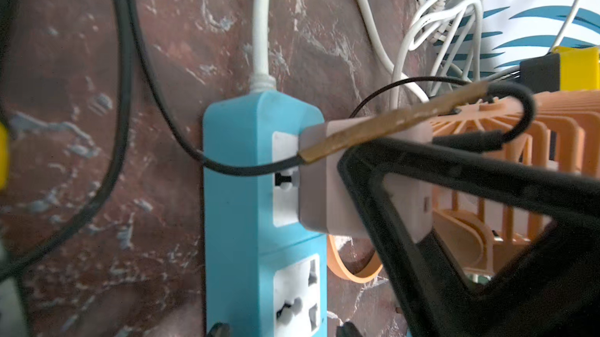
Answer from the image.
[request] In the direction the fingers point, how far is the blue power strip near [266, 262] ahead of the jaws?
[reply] 1.1 centimetres
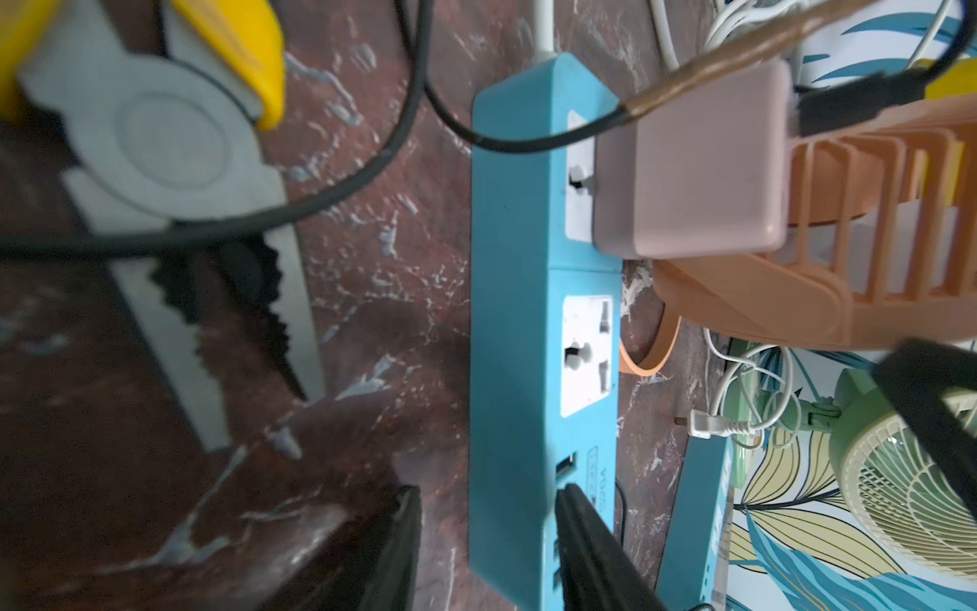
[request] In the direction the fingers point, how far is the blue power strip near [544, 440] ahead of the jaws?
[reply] 0.8 centimetres
